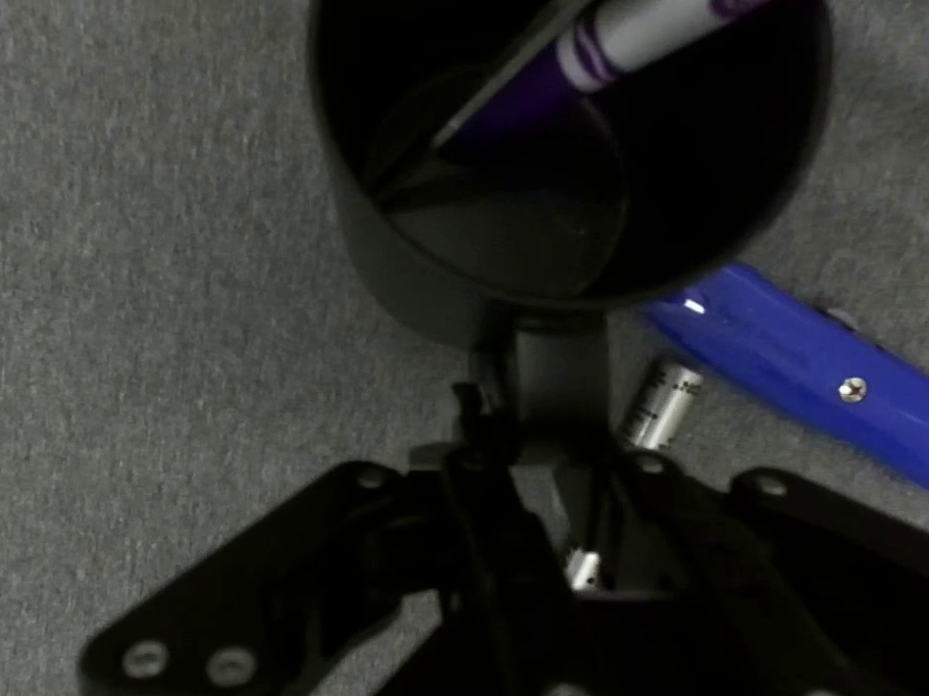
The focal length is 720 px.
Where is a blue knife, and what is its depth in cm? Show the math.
Pixel: (817, 378)
Edges: (791, 416), (845, 326)
Apparent size = sqrt((845 - 791)^2 + (416 - 326)^2) = 105 px
True size ≈ 3.2 cm
Depth = focal length * true size / apparent size = 720 * 3.2 / 105 = 21.9 cm
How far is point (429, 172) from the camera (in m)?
0.190
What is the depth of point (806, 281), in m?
0.232
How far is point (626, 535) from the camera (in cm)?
12.4
